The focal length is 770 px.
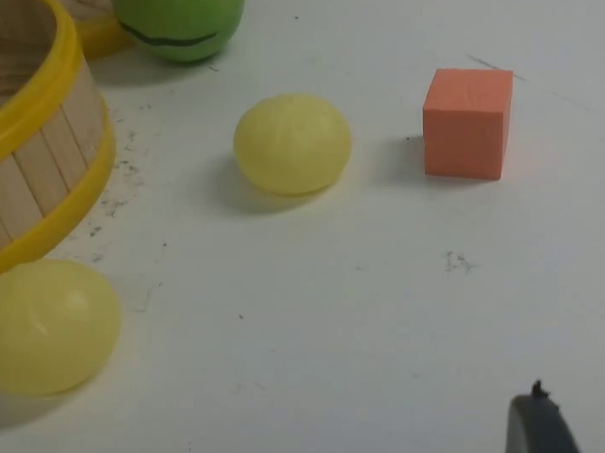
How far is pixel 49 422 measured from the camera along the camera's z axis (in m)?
0.277

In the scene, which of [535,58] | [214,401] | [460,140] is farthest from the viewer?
[535,58]

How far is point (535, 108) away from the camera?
15.09 inches

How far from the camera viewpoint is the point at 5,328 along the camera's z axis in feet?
0.874

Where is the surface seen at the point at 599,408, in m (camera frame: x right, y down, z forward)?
(0.098, 0.060, 0.249)

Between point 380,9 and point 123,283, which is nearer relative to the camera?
point 123,283

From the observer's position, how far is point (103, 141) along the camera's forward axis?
38.6 cm

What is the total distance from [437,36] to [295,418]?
0.271 m

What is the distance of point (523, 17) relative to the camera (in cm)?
45.4

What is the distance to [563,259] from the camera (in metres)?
0.302

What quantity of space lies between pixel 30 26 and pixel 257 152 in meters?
0.174

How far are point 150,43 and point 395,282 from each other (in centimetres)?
22.4

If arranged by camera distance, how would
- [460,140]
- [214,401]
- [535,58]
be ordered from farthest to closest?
[535,58] > [460,140] > [214,401]

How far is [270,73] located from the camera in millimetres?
448

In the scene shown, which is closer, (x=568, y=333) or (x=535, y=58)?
(x=568, y=333)

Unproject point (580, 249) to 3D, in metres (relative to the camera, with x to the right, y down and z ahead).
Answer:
(0.111, 0.009, 0.305)

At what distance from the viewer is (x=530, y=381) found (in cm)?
26.1

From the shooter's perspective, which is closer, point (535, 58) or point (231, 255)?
point (231, 255)

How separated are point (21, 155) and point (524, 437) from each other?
0.910 ft

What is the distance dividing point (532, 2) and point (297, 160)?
0.217m

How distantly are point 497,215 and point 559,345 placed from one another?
0.243 ft

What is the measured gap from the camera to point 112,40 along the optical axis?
483 millimetres

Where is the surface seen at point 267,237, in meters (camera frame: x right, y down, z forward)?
(-0.015, 0.005, 0.338)
